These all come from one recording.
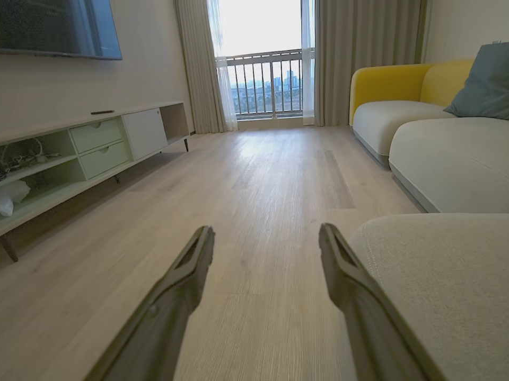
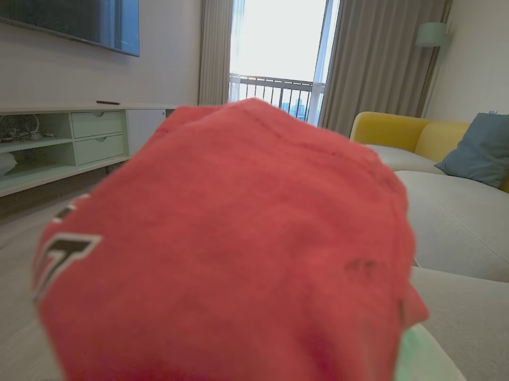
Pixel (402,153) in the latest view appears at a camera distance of 2.01 m.
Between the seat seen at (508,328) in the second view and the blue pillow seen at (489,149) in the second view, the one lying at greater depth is the blue pillow.
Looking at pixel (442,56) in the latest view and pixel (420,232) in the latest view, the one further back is pixel (442,56) in the latest view.
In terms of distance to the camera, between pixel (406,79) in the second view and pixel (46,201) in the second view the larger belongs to pixel (406,79) in the second view.
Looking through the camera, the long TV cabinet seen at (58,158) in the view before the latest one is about 1.31 m away.
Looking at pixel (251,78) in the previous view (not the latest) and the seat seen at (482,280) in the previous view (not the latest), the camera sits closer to the seat seen at (482,280) in the previous view (not the latest).
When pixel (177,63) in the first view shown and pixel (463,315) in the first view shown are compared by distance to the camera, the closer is pixel (463,315) in the first view shown.
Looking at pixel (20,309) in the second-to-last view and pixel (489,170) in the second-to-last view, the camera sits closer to pixel (489,170) in the second-to-last view.
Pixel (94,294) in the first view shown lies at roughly 0.89 m from the camera.
